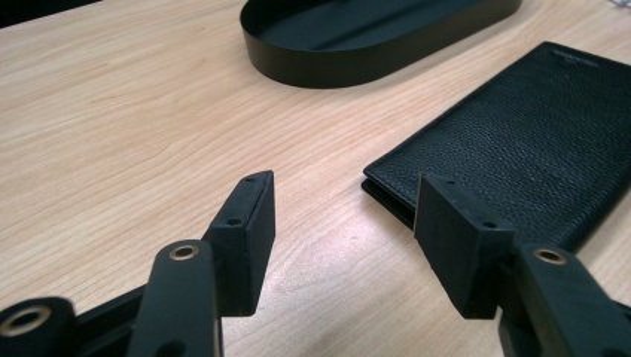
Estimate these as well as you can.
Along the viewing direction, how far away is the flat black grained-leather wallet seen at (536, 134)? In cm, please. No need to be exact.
18 cm
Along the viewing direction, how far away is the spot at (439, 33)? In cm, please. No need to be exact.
26 cm
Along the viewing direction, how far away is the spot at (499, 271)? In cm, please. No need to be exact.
7 cm
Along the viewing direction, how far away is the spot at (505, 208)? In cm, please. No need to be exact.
15 cm
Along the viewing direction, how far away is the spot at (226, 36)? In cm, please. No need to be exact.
31 cm
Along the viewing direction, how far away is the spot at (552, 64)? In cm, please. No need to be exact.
22 cm
